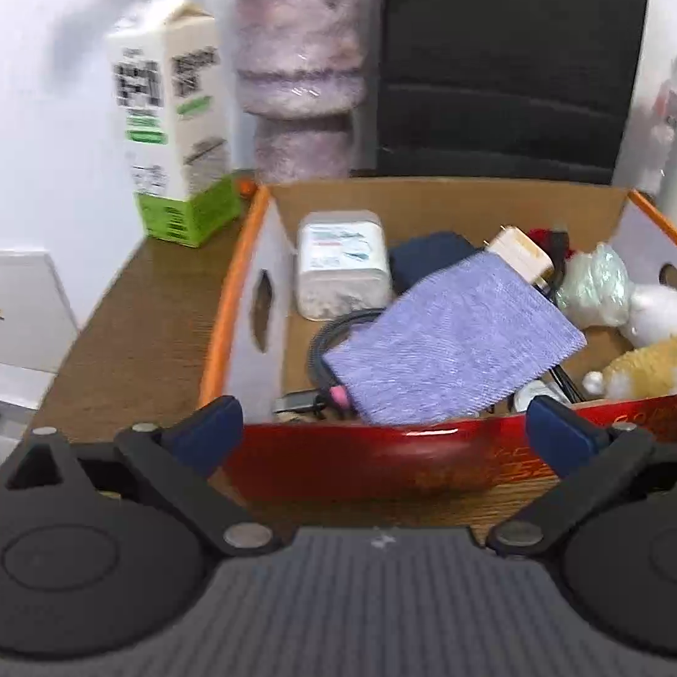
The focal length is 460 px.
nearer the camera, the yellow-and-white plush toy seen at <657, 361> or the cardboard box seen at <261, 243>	yellow-and-white plush toy
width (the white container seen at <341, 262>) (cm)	6.2
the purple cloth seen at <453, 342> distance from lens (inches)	10.1
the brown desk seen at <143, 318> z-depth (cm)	31.7
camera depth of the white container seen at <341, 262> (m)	0.309
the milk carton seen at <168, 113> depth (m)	0.313
